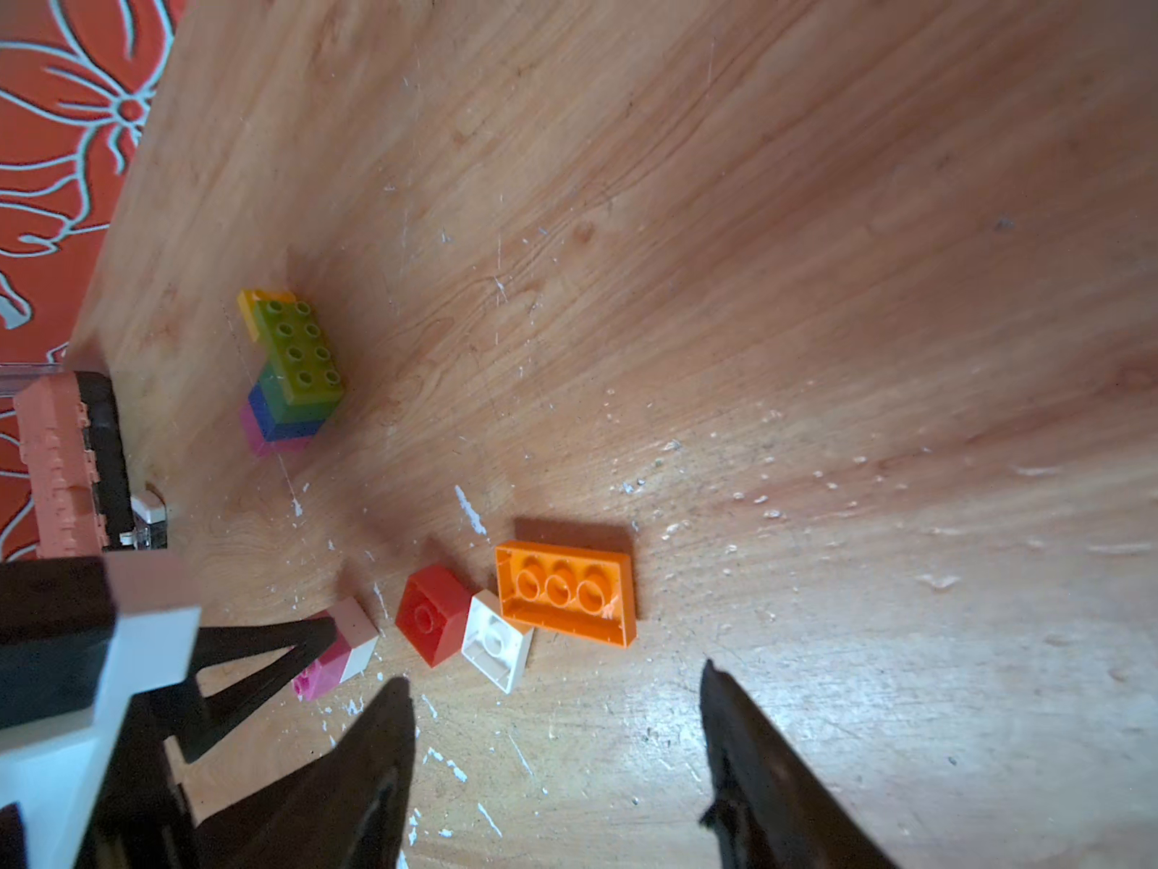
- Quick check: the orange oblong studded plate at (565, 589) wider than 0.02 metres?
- Yep
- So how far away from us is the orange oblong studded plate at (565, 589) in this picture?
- It's about 20.7 centimetres away.
